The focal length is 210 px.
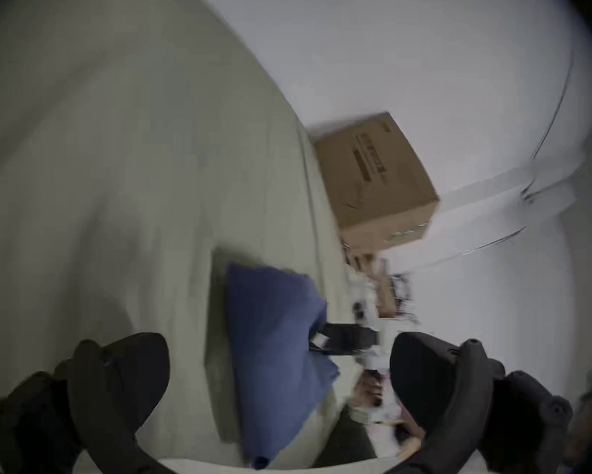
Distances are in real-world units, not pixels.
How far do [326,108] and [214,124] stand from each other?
3.194 feet

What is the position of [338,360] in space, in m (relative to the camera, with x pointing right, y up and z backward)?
(0.104, -0.288, -0.432)

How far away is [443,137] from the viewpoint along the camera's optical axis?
1217 millimetres

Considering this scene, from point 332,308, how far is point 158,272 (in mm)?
405

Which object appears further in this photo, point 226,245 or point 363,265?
point 363,265

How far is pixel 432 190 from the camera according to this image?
0.785 meters

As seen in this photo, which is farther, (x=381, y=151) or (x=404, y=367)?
(x=381, y=151)

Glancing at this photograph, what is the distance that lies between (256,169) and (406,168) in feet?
2.793

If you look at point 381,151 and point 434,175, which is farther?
point 434,175

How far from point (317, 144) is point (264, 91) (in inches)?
26.14

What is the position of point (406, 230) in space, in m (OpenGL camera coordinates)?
(0.611, 0.037, -1.066)

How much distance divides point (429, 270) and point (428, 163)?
1.759 metres

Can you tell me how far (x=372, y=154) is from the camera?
94.7 centimetres

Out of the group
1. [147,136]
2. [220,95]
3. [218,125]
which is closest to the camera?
[147,136]

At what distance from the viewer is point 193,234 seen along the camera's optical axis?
134mm

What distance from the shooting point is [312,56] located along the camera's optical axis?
2.217 ft

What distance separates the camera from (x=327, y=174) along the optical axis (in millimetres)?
1015

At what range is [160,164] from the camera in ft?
0.389

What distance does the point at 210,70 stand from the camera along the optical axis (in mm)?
225

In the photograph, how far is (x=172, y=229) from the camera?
117 mm

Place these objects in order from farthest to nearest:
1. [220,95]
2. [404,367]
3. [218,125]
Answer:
1. [220,95]
2. [218,125]
3. [404,367]

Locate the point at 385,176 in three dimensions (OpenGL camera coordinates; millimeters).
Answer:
(417, 279, -891)

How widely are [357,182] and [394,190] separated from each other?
18.0 cm
